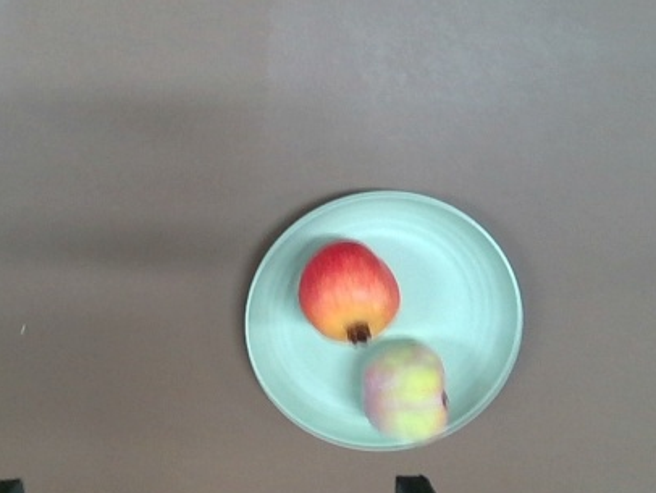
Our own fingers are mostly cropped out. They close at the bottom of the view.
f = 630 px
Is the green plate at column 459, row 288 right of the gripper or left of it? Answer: Right for the green plate at column 459, row 288.
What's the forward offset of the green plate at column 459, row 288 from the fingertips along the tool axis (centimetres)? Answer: Something like 35.1 centimetres.
